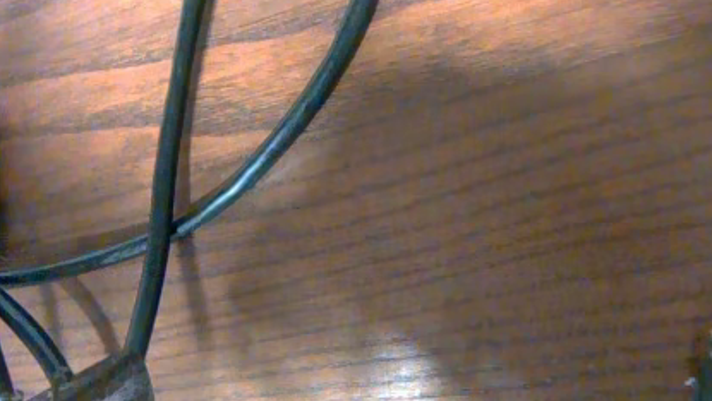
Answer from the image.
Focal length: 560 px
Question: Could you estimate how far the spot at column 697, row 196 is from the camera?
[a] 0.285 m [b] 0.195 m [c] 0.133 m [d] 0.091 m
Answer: d

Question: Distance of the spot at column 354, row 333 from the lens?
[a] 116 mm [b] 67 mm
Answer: a

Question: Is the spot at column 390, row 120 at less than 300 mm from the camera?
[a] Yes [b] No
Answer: a

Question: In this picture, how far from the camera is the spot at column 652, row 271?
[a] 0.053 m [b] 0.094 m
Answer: b

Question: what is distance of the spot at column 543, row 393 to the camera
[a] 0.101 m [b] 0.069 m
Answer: a

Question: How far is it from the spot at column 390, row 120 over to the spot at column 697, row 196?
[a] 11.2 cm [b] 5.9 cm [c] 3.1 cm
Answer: b

